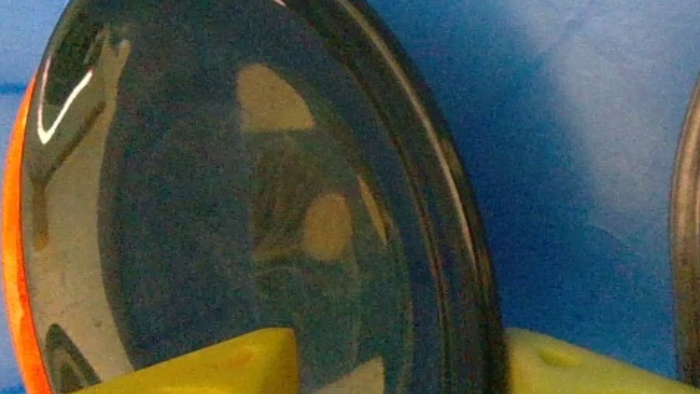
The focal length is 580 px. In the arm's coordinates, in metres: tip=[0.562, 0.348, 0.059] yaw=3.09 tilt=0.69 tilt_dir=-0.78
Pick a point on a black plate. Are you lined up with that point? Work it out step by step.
Black plate: at (260, 180)
Spot straight below the gripper: (407, 351)
Error right in the image ≈ -0.037 m
Error up in the image ≈ 0.026 m
Image right, in the arm's axes = (cos(yaw), sin(yaw)) = (cos(3.09), sin(3.09)) = (-0.999, 0.052)
Image up, in the arm's axes = (-sin(yaw), cos(yaw)) = (-0.052, -0.999)
Move = error right · image right + error up · image up = -0.037 · (-0.999, 0.052) + 0.026 · (-0.052, -0.999) = (0.036, -0.028) m
Target = tip + move = (0.562, 0.348) + (0.036, -0.028) = (0.598, 0.320) m
Distance to move = √(0.036² + (-0.028)²) = 0.046 m
Lined up (within 0.02 m)? 0.046 ≥ 0.02, so no
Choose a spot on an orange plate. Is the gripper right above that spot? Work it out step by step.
Orange plate: at (16, 225)
Spot straight below the gripper: (407, 351)
Error right in the image ≈ -0.120 m
Error up in the image ≈ 0.011 m
Image right, in the arm's axes = (cos(yaw), sin(yaw)) = (cos(3.09), sin(3.09)) = (-0.999, 0.052)
Image up, in the arm's axes = (-sin(yaw), cos(yaw)) = (-0.052, -0.999)
Move = error right · image right + error up · image up = -0.120 · (-0.999, 0.052) + 0.011 · (-0.052, -0.999) = (0.119, -0.017) m
Target = tip + move = (0.562, 0.348) + (0.119, -0.017) = (0.681, 0.331) m
Distance to move = √(0.119² + (-0.017)²) = 0.120 m
Lined up (within 0.02 m)? 0.120 ≥ 0.02, so no
